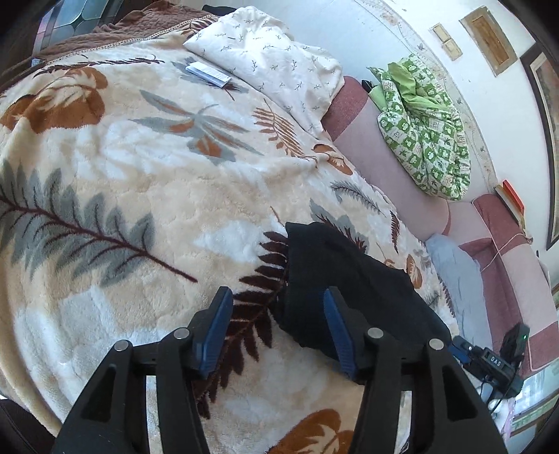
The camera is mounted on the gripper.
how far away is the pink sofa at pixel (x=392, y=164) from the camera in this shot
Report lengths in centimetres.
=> 58.8 cm.
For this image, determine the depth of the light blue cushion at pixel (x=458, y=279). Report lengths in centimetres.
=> 54.2 cm.
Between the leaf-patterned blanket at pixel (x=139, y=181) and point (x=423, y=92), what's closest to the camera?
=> The leaf-patterned blanket at pixel (x=139, y=181).
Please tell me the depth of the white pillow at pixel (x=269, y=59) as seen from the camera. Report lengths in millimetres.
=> 350 mm.
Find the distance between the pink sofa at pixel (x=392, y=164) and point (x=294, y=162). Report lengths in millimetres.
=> 464 mm.
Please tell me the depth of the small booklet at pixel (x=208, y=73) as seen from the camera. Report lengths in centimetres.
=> 28.6 cm.
